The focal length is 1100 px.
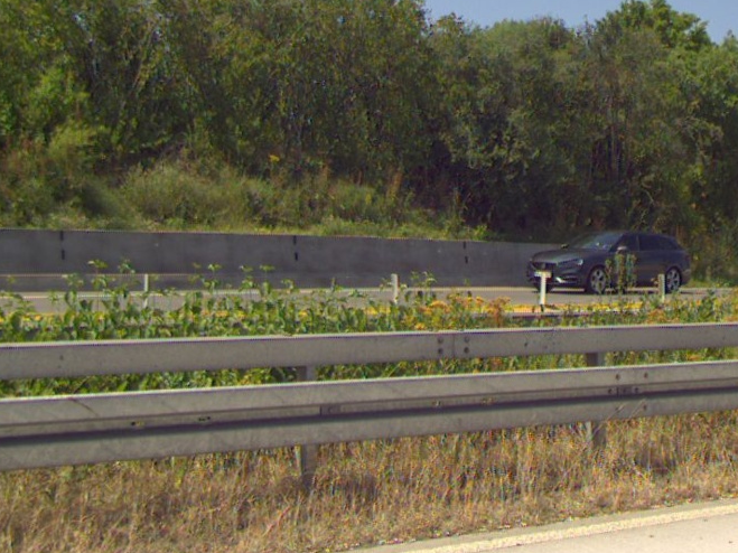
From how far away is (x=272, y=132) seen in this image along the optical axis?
29.2 meters

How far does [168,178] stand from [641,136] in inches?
663

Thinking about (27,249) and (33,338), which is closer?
(33,338)

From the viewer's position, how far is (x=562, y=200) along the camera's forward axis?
111 feet

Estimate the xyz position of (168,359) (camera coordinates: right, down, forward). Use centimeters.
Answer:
(-101, 40, 563)

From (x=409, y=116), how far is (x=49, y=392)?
22798 millimetres

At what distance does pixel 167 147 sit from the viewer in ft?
81.2

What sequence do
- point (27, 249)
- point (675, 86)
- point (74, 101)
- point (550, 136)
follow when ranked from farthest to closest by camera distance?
1. point (675, 86)
2. point (550, 136)
3. point (74, 101)
4. point (27, 249)

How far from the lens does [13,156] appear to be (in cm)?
2112

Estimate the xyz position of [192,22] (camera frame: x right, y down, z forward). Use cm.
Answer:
(-420, -583, 2631)

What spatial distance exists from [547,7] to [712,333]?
29243 mm

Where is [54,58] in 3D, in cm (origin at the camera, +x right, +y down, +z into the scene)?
(-668, -445, 2356)

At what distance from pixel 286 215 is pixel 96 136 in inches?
172

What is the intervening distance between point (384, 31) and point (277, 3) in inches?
136

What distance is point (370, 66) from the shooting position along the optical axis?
1153 inches

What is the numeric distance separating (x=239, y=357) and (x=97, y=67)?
22.7m

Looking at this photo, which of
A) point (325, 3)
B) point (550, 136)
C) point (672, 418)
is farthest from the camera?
point (550, 136)

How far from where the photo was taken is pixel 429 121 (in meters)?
29.7

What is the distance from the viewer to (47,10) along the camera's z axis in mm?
24044

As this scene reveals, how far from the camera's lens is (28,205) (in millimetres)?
21202

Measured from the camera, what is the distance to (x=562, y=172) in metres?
33.6

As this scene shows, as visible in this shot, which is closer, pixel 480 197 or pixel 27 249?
pixel 27 249
